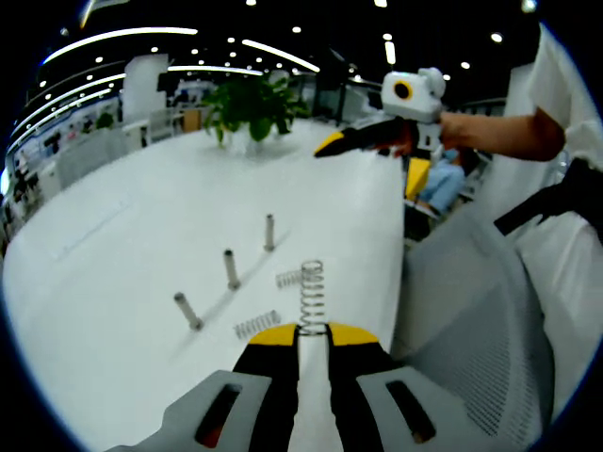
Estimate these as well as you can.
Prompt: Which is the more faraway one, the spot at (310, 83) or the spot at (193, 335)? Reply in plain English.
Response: That would be the spot at (310, 83).

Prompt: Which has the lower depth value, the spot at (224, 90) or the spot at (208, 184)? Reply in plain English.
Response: Should be the spot at (208, 184).

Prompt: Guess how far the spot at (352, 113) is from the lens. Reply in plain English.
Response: Close to 478.7 cm.

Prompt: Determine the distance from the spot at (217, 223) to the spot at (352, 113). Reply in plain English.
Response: About 569.3 cm.

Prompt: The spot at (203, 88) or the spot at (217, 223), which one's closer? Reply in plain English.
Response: the spot at (217, 223)

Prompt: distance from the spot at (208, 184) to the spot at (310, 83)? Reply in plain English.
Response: About 550.7 cm, straight-line.

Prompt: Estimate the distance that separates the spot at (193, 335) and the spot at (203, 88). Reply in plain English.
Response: Best guess: 617.2 cm.

